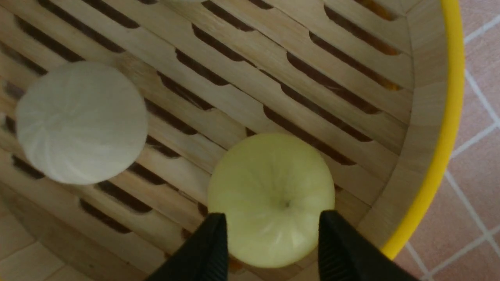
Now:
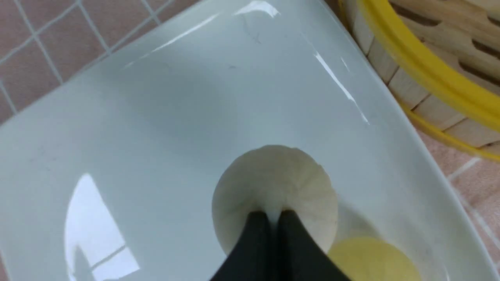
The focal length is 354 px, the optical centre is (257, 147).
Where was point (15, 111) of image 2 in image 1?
out of view
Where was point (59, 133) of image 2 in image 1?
out of view
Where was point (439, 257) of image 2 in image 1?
out of view
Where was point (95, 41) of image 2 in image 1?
out of view
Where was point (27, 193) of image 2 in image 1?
out of view
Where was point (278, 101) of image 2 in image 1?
out of view
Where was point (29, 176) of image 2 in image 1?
out of view
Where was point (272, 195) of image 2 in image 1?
moved
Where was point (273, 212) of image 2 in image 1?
moved
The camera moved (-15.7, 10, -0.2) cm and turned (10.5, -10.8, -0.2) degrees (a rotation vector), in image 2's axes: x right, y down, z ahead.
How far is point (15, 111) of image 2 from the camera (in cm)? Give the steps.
Match in image 1: out of view, so can't triangulate
Estimated depth ≈ 27.3 cm
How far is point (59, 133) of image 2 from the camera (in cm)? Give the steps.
Match in image 1: out of view, so can't triangulate
Estimated depth ≈ 24.9 cm
